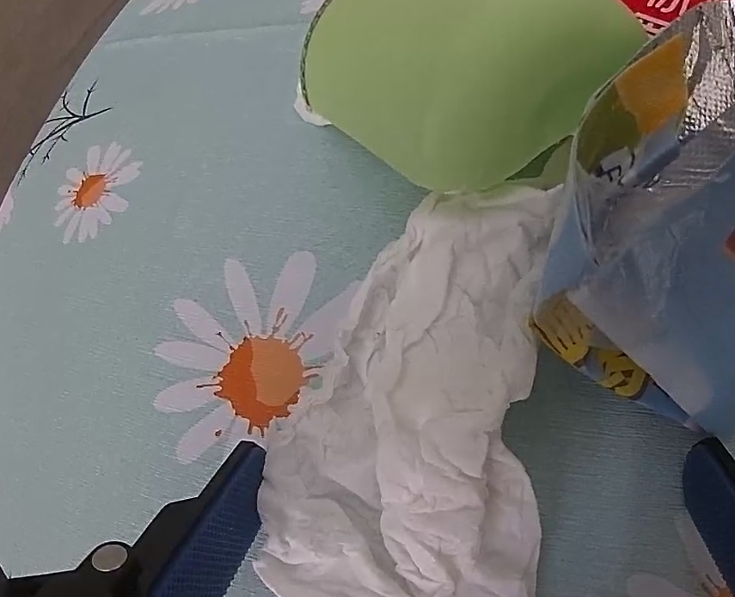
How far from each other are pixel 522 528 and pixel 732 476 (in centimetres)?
4.3

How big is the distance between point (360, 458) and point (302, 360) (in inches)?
1.30

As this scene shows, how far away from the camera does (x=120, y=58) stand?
0.202 metres

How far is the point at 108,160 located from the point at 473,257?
0.470 ft

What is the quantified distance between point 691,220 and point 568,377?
0.198ft

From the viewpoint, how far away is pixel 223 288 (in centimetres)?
14.3

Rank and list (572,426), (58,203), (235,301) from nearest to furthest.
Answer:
1. (572,426)
2. (235,301)
3. (58,203)

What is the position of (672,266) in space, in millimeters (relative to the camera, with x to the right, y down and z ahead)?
(44, -5, 68)

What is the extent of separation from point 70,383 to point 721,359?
0.169 m

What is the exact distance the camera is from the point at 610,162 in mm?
70

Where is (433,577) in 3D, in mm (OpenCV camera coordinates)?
(11, 56, 96)

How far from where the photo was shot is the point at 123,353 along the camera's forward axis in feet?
0.468

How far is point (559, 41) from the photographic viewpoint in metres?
0.088

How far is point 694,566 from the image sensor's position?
9.2 cm

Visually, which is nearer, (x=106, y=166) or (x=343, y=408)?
(x=343, y=408)

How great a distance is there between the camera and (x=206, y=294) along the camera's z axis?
0.472 feet

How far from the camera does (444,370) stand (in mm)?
104

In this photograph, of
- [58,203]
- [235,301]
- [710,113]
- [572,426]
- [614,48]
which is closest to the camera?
[710,113]

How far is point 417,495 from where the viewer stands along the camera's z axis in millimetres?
99

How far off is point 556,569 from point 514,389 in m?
0.043

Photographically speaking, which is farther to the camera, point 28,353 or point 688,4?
point 28,353

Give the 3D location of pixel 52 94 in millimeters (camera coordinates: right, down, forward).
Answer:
(-303, -183, 404)

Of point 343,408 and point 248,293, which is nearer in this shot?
point 343,408
